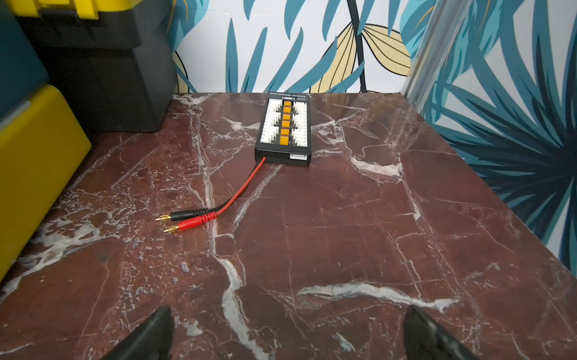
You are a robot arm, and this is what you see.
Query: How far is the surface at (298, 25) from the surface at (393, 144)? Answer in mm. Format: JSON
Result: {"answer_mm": 237}
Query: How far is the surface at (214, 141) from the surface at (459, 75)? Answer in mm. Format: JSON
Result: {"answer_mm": 401}
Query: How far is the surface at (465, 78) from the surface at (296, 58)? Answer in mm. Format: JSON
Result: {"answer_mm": 275}
